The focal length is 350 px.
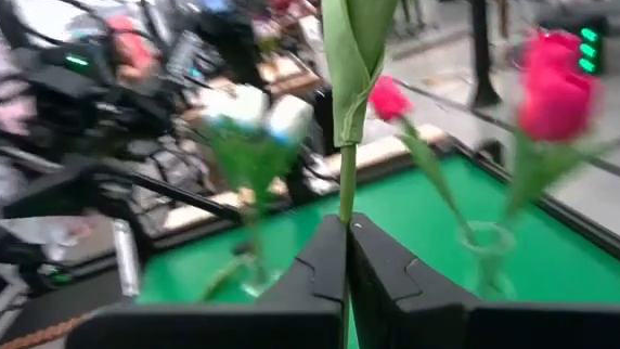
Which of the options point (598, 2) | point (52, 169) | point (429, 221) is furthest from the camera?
point (598, 2)

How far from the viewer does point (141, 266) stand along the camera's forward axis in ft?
2.585

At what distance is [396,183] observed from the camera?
77.2cm

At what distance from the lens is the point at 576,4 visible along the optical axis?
9.471ft

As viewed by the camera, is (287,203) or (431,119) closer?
(287,203)

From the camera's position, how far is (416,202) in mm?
690

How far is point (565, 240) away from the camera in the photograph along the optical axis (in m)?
0.499

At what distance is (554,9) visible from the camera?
9.992 ft

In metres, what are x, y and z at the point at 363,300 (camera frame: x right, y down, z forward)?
(0.012, 0.029, 0.080)

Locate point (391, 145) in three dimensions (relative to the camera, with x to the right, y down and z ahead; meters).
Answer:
(0.211, -0.074, 0.912)

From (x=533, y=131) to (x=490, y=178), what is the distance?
0.485 metres

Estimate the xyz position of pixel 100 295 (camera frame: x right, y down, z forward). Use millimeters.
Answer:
(-460, 265, 760)

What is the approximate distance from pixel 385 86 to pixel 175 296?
1.821ft

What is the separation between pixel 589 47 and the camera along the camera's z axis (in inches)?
111.52

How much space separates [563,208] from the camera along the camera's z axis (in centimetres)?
53.9

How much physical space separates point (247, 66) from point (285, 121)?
1.122 feet

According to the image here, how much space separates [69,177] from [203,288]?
0.406 metres

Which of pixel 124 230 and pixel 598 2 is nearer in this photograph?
pixel 124 230

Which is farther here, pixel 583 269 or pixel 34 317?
pixel 34 317

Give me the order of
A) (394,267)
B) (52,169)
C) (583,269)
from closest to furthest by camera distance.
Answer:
(394,267) → (52,169) → (583,269)

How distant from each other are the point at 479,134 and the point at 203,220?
2.368m

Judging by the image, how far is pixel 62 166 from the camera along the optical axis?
31.2 centimetres

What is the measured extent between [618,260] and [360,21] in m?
0.538
